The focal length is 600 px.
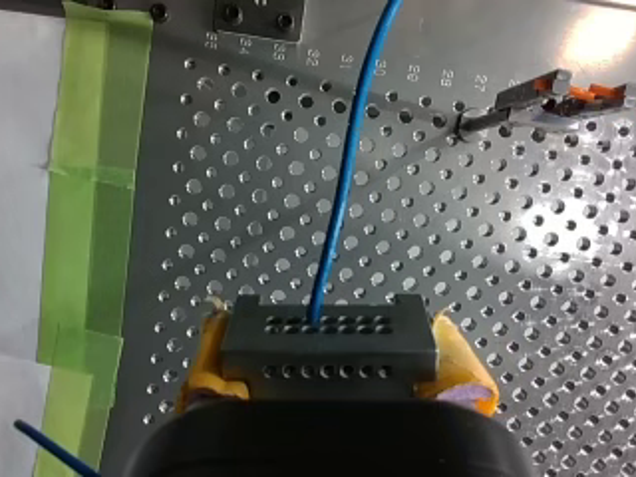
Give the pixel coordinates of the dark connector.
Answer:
[328, 358]

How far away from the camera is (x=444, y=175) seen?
368mm

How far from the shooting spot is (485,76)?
357mm

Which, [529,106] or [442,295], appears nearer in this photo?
[529,106]

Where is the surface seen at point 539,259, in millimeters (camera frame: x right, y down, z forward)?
(137, 13, 370)

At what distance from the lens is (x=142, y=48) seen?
35.3 cm

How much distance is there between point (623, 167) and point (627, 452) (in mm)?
183

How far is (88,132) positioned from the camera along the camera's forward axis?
358 millimetres

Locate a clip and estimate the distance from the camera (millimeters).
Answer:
(569, 94), 203 millimeters

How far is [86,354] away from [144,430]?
0.060 m

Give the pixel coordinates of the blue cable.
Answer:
(346,169)

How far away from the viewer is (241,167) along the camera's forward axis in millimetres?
362

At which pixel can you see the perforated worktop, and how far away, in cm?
(591, 299), 37.4 cm

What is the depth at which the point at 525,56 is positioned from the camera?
35.6 cm

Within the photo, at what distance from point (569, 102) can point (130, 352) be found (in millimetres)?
285

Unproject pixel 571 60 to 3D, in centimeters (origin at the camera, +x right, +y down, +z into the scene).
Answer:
(14.9, -10.5, 35.7)

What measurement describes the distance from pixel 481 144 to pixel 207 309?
0.645 ft

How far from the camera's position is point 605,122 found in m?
0.361

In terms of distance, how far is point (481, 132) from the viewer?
0.360 metres

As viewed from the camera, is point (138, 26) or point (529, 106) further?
point (138, 26)
